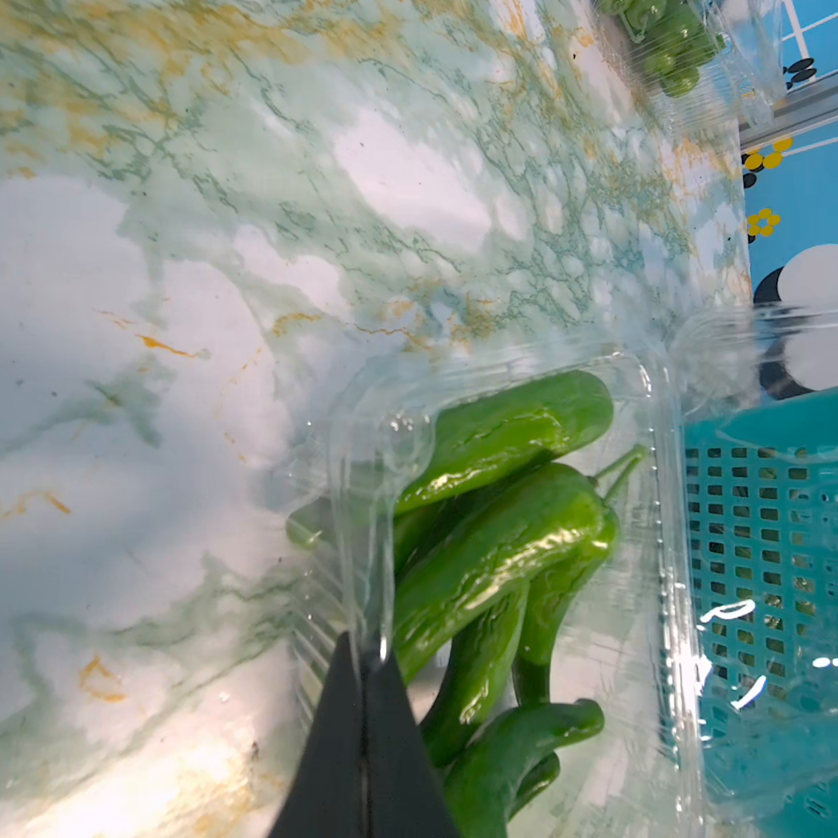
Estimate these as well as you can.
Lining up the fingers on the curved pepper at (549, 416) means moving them 58mm right and 18mm up.
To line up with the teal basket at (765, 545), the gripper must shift right.
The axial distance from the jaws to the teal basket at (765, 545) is 134mm.
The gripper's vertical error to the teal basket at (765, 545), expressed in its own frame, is 103mm down.
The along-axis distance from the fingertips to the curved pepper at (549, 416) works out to 60mm.
